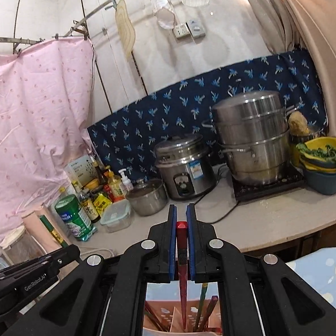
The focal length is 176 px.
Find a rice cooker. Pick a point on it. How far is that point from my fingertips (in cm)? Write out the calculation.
Where the fingertips would meet: pixel (184, 215), depth ≈ 12.9 cm
Rice cooker: pixel (185, 166), depth ≈ 71.8 cm
Forward = object depth − fingertip depth = 71.8 − 12.9 = 58.9 cm
Right of the fingertips ≈ 1.3 cm
Down from the fingertips ≈ -3.7 cm
Distance = √(forward² + right² + down²) = √(58.9² + 1.3² + (-3.7)²) = 59.0 cm
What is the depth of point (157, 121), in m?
0.956
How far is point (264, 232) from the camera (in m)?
0.451
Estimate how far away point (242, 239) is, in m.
0.458
